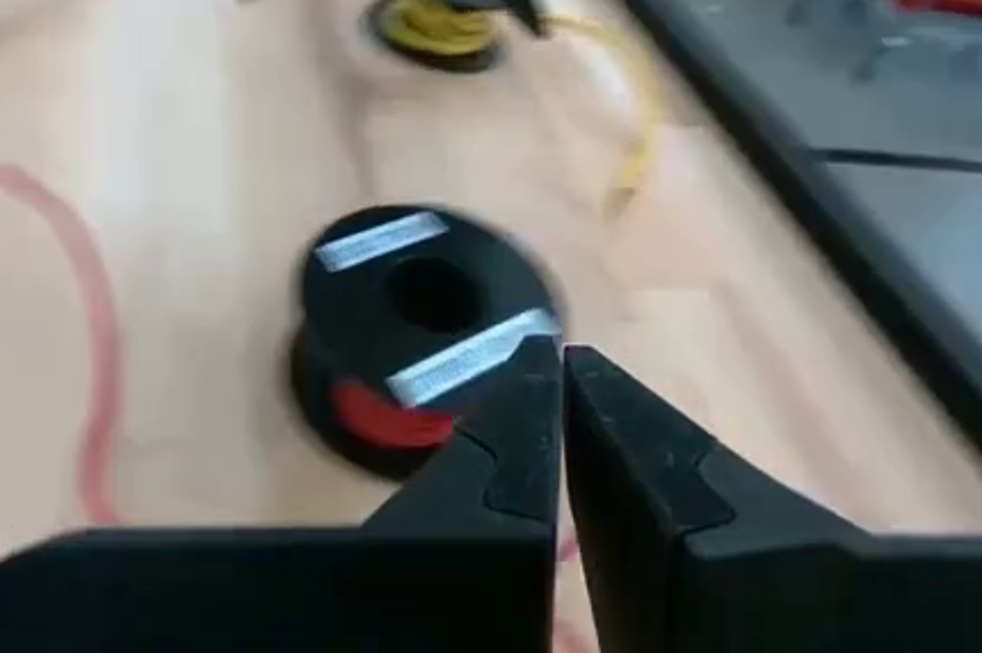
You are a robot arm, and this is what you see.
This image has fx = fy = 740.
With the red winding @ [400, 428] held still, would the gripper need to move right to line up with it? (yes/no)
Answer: No.
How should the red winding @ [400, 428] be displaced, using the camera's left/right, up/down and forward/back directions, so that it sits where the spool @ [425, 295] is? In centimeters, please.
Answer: 0.3 to the right, 2.8 up, 2.6 forward
